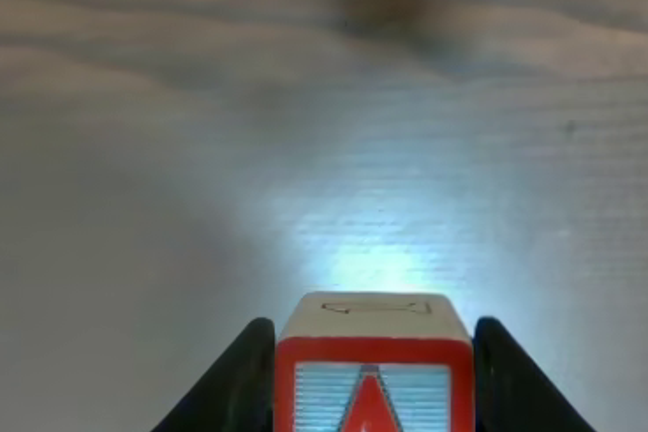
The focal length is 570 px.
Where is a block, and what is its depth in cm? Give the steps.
Location: (372, 379)
Edge pixels: (275, 379), (472, 379)
Size in the image = 472 − 275 = 197 px
True size ≈ 2.7 cm
Distance = focal length × true size / size in the image = 570 × 2.7 / 197 = 7.8 cm
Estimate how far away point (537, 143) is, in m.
0.177
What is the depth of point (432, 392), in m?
0.077
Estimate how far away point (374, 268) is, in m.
0.195
